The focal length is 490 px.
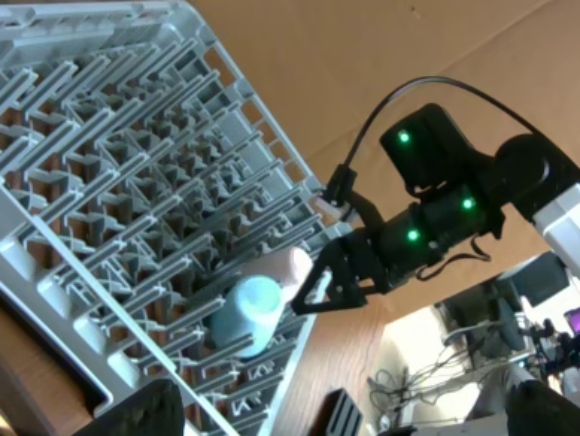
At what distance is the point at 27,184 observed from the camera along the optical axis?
48.7cm

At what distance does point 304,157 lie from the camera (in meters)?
1.010

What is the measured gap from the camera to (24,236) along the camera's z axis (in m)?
0.384

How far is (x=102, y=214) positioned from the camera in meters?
0.536

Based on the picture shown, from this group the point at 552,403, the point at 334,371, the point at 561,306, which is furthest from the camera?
the point at 561,306

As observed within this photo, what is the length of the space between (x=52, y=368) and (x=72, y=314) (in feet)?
0.222

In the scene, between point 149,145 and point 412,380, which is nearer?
point 149,145

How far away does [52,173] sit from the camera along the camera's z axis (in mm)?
514

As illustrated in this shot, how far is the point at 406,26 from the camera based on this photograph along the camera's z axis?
86.7 centimetres

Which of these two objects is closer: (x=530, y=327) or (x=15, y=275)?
(x=15, y=275)

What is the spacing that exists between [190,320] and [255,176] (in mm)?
326

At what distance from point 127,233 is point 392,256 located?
25.9 centimetres

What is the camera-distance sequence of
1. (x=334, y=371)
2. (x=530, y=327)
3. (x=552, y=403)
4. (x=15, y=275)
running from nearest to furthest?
(x=552, y=403) → (x=15, y=275) → (x=334, y=371) → (x=530, y=327)

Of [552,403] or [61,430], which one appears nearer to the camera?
[552,403]

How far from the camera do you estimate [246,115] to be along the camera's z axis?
817 mm

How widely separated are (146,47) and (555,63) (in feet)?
2.185

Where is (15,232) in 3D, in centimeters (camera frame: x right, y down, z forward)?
(-20.0, 1.1, 38.1)

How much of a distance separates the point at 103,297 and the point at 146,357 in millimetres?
63

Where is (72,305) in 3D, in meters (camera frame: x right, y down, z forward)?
(-0.170, 0.069, 0.403)

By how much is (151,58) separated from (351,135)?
409 mm

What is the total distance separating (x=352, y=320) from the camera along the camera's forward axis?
90.5 centimetres

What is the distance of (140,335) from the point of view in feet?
1.297

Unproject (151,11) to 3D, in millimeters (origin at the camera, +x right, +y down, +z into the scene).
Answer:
(-183, -277, 684)
